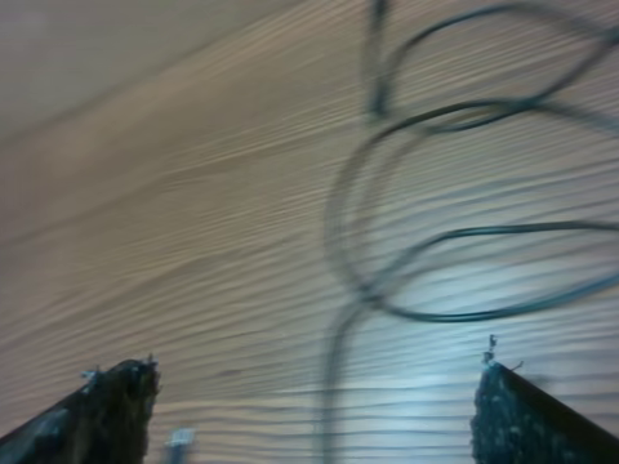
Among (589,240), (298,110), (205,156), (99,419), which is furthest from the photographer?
(205,156)

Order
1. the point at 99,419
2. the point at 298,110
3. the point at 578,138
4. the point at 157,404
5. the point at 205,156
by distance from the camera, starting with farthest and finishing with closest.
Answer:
the point at 205,156 > the point at 298,110 > the point at 157,404 > the point at 578,138 > the point at 99,419

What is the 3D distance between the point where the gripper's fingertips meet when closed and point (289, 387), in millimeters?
226

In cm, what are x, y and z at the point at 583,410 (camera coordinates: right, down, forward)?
(15.3, 10.0, 22.7)

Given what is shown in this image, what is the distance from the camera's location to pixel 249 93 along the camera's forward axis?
16.59 inches

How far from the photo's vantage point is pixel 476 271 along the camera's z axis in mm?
275

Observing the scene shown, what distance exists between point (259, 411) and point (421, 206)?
0.193 meters

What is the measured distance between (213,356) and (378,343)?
0.457 ft

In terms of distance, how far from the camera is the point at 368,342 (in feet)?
0.957

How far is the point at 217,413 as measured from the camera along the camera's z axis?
1.067 feet

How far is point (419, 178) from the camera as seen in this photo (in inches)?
12.32

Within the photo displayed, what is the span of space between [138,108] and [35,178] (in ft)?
0.581

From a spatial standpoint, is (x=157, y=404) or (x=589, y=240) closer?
(x=589, y=240)

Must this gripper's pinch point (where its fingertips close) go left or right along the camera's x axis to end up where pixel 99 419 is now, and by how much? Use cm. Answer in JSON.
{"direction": "left", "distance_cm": 3.8}

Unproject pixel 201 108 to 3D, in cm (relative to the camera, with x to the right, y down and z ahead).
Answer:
(-11.4, -13.1, 44.6)

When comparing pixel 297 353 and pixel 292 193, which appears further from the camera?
pixel 292 193

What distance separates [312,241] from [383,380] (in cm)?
11.8

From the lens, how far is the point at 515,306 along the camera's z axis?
25.9 centimetres

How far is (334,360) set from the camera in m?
0.298

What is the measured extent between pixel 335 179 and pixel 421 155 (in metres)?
0.071

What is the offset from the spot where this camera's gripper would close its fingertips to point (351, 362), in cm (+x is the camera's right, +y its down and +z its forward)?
(2.7, 5.7, 19.8)

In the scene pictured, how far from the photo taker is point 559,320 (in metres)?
0.246

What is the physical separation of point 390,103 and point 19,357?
45.4cm

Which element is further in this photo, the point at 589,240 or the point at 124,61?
the point at 124,61

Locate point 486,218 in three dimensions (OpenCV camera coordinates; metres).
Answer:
(0.121, -0.009, 0.283)

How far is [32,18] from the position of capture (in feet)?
1.427

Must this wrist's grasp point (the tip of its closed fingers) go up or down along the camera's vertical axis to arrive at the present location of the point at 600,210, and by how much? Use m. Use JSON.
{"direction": "up", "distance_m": 0.048}
